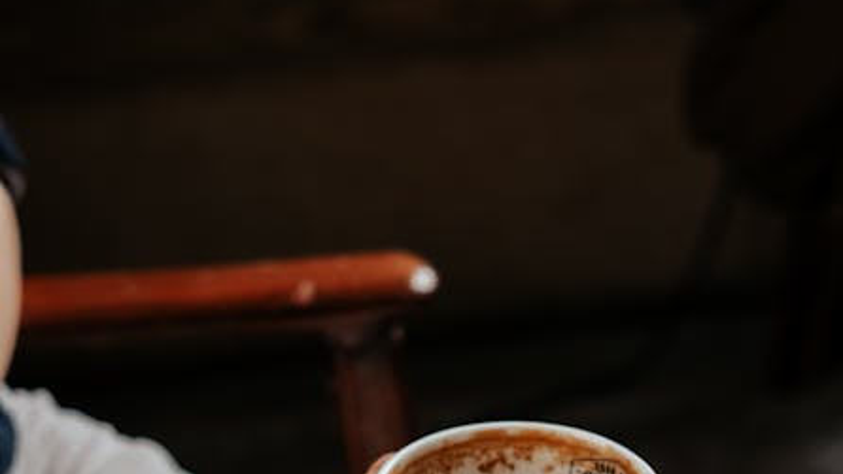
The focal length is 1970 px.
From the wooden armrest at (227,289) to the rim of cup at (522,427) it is 10.4 in.
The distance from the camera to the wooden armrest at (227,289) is 33.3 in.
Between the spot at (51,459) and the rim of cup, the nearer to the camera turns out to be the rim of cup.
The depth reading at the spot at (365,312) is 33.5 in.
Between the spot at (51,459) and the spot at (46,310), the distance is 2.7 in.
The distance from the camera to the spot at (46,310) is 32.9 in.
